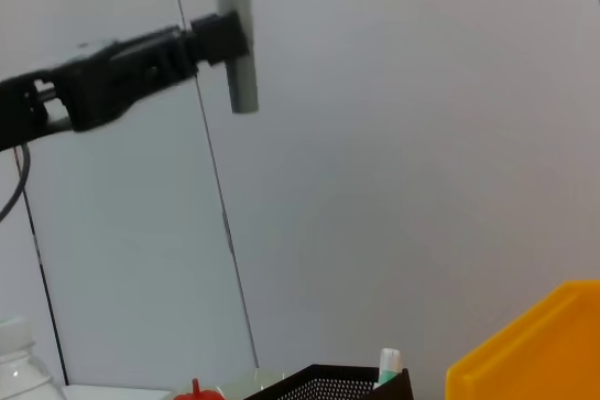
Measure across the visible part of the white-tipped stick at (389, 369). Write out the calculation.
True span ≈ 1.7 cm
Edge pixels: (388, 380), (393, 349)
Apparent span = √((393 - 388)² + (380 - 349)²) = 31 px
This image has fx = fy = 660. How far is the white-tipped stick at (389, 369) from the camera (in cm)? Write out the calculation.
Distance = focal length × true span / apparent span = 660 × 1.7 / 31 = 36.2 cm
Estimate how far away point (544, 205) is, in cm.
51.3
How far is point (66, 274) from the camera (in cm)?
96.1
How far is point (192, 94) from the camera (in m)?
0.727
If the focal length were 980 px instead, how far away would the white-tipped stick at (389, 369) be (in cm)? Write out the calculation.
Distance = focal length × true span / apparent span = 980 × 1.7 / 31 = 53.7 cm
